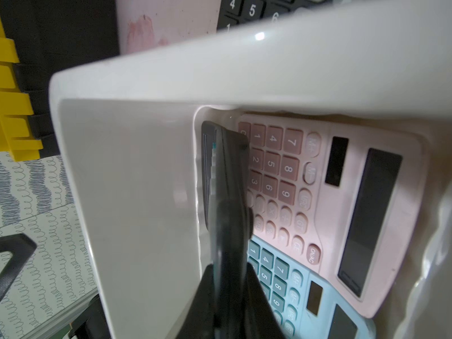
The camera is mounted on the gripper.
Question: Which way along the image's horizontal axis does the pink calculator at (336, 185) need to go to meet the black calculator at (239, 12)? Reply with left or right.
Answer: left

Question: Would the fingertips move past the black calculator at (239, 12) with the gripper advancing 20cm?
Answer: yes

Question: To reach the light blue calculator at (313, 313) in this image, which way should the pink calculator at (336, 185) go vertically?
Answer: down

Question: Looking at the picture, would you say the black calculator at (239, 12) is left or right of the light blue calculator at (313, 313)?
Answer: left

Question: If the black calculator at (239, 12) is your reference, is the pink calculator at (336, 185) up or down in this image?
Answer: down

